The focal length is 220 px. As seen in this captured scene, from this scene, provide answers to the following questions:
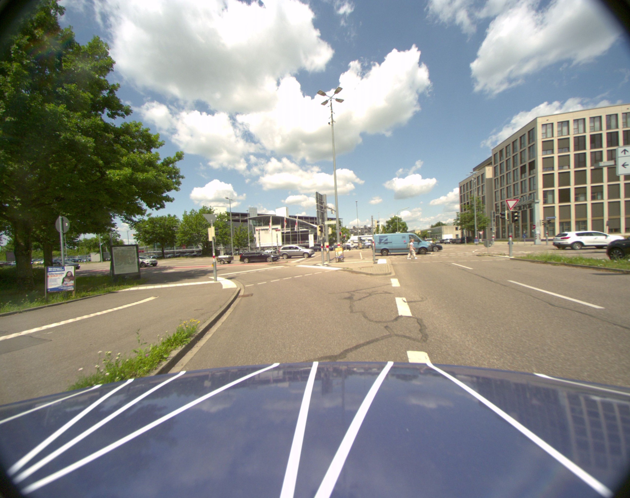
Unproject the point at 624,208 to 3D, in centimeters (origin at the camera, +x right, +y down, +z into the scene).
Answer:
(6310, -889, 4532)

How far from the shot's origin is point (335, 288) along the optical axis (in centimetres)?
851

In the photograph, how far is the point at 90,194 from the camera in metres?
13.1

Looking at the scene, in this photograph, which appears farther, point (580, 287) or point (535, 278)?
point (535, 278)

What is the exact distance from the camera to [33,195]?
447 inches

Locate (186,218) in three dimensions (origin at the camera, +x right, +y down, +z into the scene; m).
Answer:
(-28.79, -7.31, 49.21)

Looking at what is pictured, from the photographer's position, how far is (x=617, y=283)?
264 inches

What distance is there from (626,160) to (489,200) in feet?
214

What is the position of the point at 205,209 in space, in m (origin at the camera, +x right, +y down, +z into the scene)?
(-26.40, -10.09, 53.03)

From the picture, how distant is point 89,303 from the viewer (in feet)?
26.1

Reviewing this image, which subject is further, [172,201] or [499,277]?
[172,201]

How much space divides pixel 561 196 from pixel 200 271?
7020 cm

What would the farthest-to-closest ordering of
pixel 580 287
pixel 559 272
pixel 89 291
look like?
1. pixel 89 291
2. pixel 559 272
3. pixel 580 287

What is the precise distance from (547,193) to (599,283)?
60.1 m

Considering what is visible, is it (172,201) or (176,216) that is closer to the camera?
(172,201)

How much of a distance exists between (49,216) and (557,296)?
20508 mm

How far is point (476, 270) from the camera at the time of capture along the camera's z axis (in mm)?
10923

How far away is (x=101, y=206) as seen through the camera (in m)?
12.1

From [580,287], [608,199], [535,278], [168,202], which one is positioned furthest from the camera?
[608,199]

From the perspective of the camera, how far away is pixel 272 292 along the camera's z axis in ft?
29.2

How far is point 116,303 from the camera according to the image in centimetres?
771

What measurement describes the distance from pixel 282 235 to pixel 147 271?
1786 inches

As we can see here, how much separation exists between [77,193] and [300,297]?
39.8ft
